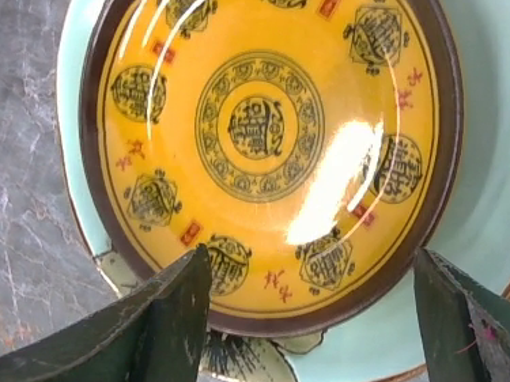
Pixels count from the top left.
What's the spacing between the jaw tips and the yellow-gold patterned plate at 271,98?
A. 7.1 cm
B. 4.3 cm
A
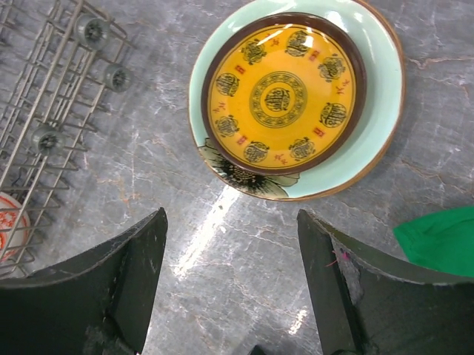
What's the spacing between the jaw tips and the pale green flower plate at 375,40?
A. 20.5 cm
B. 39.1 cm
A
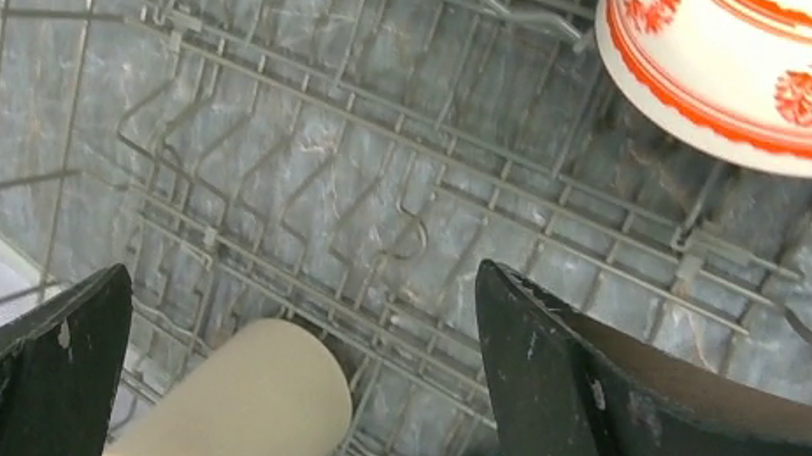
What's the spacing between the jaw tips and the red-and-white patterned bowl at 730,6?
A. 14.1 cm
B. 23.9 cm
A
